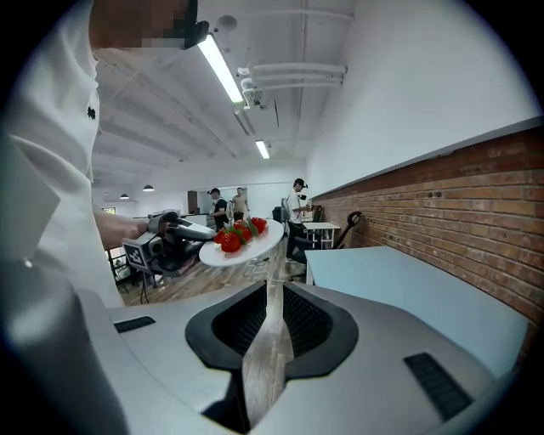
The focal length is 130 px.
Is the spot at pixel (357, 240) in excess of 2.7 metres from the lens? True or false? false
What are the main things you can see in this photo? People, a plate with red items, tables, a brick wall, ceiling lights, a gripper
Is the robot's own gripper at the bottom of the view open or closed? It's hard to tell from this view
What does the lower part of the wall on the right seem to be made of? It seems to be made of reddish-brown bricks.
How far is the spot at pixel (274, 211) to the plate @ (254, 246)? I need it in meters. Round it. 4.1 metres
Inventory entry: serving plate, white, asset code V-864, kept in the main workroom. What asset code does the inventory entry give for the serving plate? The asset code given for the serving plate is V-864.
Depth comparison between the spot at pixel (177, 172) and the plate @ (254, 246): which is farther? The spot at pixel (177, 172) is further away.
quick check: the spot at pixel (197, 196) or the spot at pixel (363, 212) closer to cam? The spot at pixel (363, 212) is nearer the lens.
